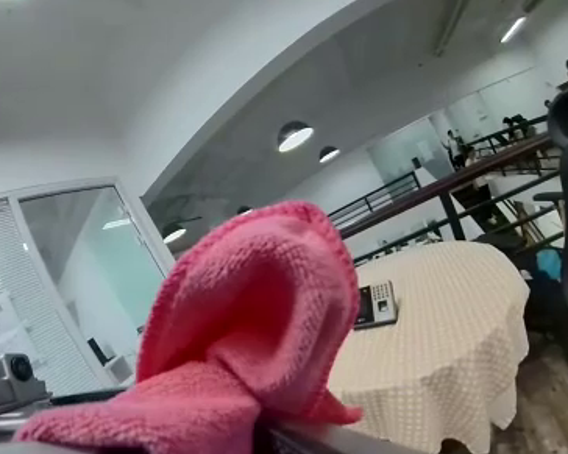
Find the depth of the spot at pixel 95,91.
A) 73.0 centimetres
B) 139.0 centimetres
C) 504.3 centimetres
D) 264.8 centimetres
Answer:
D
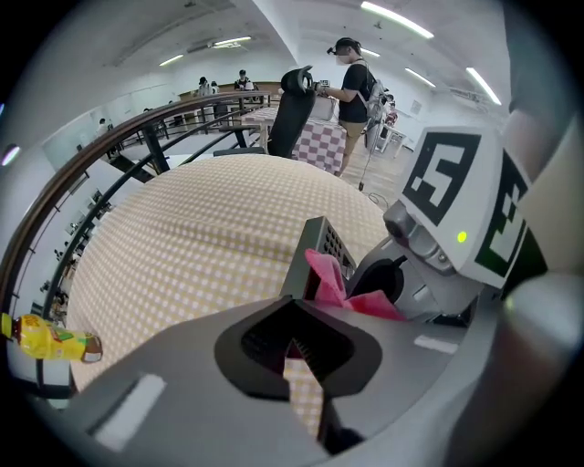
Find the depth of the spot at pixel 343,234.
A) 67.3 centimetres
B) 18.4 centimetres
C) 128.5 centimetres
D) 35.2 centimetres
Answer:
D
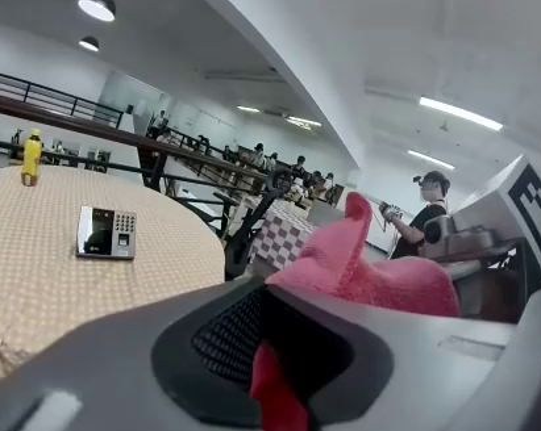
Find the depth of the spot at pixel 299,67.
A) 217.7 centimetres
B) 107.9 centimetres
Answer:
A
